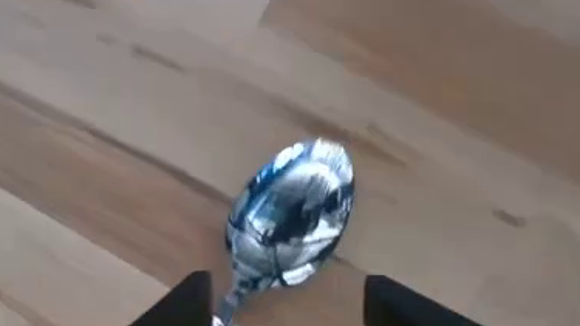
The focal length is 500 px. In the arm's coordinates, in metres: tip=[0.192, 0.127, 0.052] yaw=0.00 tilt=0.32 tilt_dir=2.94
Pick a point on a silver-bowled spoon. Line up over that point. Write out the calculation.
Silver-bowled spoon: pixel (291, 209)
Going straight down, the gripper lands at: (339, 219)
Gap right in the image ≈ -0.015 m
Gap up in the image ≈ 0.003 m
Image right, in the arm's axes = (cos(yaw), sin(yaw)) = (cos(0.00), sin(0.00)) = (1.000, 0.000)
Image up, in the arm's axes = (-sin(yaw), cos(yaw)) = (0.000, 1.000)
Move = gap right × image right + gap up × image up = -0.015 × (1.000, 0.000) + 0.003 × (0.000, 1.000) = (-0.015, 0.003) m
Target = tip + move = (0.192, 0.127) + (-0.015, 0.003) = (0.177, 0.130) m
Length of the move = √((-0.015)² + 0.003²) = 0.015 m
Already lined up (within 0.02 m)? 0.015 < 0.02, so yes
